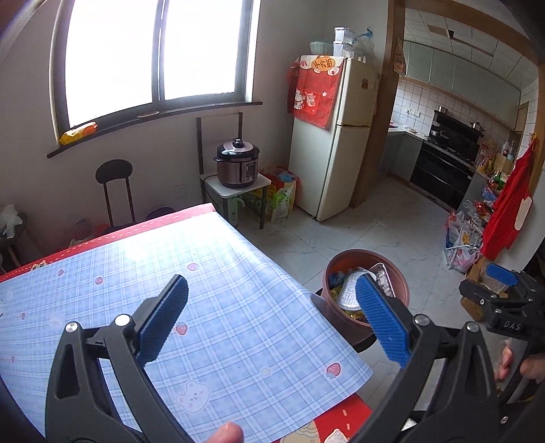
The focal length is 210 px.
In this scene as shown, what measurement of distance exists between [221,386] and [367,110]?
1.801 metres

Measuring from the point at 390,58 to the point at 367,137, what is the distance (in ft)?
2.593

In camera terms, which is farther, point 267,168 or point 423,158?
point 423,158

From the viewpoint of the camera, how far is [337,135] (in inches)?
53.30

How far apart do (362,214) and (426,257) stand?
806mm

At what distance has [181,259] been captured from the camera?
0.482 meters

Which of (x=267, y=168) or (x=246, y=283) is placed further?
(x=267, y=168)

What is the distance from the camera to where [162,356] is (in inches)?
11.23

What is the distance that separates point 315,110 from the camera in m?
1.391

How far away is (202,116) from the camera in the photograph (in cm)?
126.5

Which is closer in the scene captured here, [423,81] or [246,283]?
[246,283]

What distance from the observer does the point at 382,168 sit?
2.625 m

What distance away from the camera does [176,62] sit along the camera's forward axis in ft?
3.349

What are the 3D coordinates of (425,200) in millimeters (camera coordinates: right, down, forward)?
(2230, -261, 2452)

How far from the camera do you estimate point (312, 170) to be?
1670 mm

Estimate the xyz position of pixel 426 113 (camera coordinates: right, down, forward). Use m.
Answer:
(2.508, -1.723, 2.409)

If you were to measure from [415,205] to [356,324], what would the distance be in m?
2.557
